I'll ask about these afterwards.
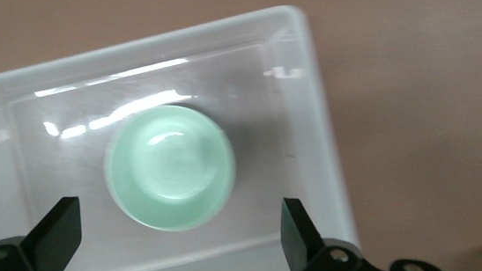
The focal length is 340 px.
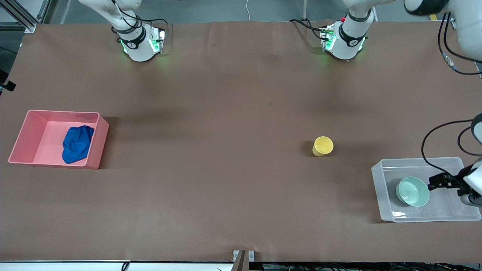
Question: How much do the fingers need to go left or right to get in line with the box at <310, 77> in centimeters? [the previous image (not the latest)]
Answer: right by 10 cm

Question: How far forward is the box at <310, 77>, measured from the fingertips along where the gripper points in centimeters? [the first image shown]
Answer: roughly 12 cm

